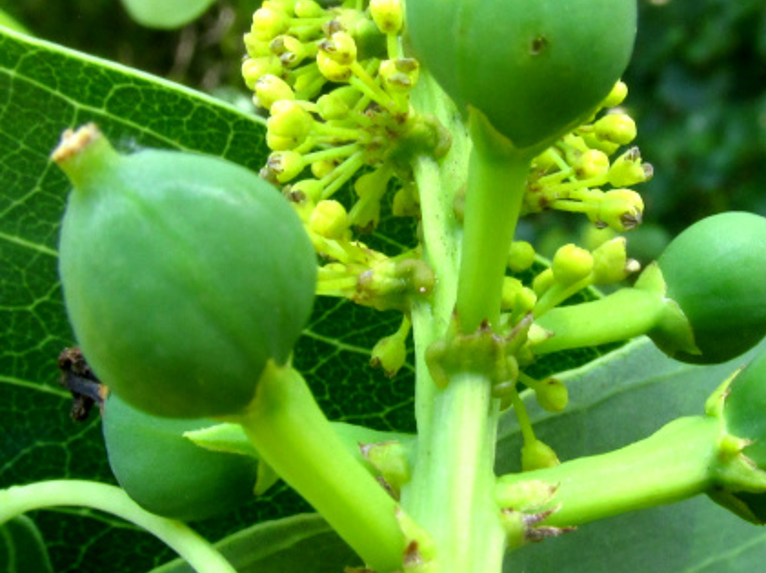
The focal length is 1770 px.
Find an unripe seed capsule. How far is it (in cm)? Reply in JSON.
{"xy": [181, 275], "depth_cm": 6.2}
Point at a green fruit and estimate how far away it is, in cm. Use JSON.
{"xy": [526, 4], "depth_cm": 6.5}
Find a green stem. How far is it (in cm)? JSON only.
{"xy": [623, 475], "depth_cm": 7.4}
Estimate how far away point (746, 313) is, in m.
0.081
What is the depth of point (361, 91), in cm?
8.2
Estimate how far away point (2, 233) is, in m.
0.093
